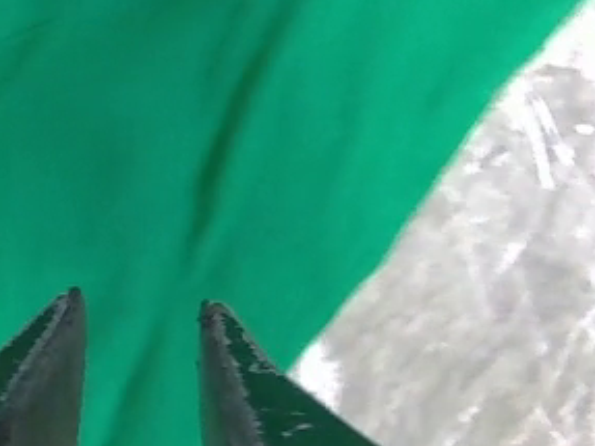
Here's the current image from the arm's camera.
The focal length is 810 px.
Measured point to point, the green cloth at (32,30) and pixel (270,241) are 9.4 centimeters apart.
Measured point to point, pixel (550,23) and pixel (297,84) are 8.7 centimeters apart.
Measured point to point, pixel (137,123) and pixel (577,332) are 17.6 centimeters apart.
Measured point to point, pixel (587,382) and pixel (361,407) are 8.8 centimeters apart.
